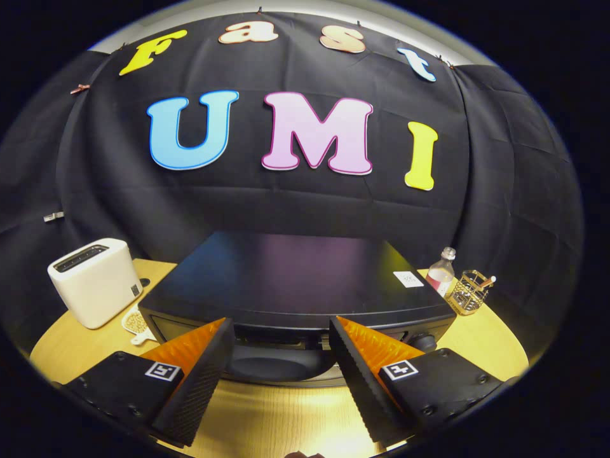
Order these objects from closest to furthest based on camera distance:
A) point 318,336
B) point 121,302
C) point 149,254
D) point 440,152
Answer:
point 318,336
point 121,302
point 149,254
point 440,152

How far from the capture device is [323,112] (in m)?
0.565

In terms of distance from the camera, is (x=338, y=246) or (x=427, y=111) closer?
(x=338, y=246)

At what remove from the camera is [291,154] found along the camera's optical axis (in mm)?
593

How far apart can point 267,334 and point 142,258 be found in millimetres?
710

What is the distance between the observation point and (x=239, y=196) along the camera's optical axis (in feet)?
1.973

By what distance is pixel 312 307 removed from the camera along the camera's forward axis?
166mm

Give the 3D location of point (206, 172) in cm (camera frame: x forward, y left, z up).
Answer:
(55.8, 29.0, 19.9)

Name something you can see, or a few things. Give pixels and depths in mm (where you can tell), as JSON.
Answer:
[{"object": "small white sticker", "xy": [408, 278], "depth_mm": 220}, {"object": "gold wire-mesh holder", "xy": [469, 292]}, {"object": "small pale dish", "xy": [136, 324], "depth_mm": 249}, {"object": "cream slot toaster", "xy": [94, 279]}, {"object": "clear plastic bottle", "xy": [441, 271]}, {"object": "toaster oven", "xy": [287, 286], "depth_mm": 194}]

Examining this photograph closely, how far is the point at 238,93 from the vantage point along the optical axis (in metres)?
0.494

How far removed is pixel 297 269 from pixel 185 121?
0.621 metres

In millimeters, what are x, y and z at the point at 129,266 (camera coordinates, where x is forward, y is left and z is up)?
(318, 367, -89)

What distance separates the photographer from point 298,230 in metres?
0.667

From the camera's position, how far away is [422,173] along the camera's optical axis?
27.05 inches

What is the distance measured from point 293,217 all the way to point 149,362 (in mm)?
610

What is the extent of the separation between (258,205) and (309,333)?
1.741 feet

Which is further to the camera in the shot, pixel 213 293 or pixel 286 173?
pixel 286 173

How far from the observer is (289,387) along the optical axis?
201 millimetres
